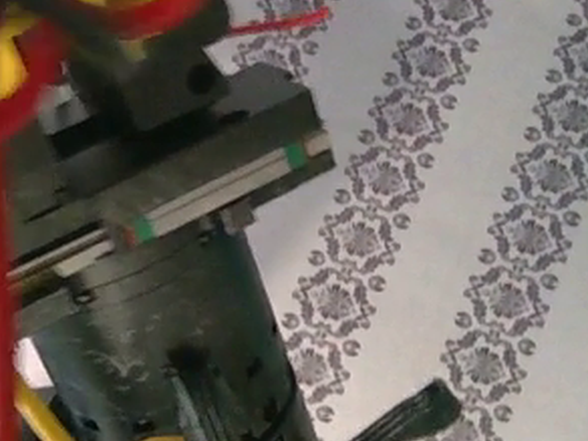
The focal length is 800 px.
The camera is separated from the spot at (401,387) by 69.3 centimetres.
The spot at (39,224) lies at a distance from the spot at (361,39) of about 64.0 centimetres.
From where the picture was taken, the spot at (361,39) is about 74.6 centimetres away.
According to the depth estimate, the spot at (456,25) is 75.6 centimetres from the camera.
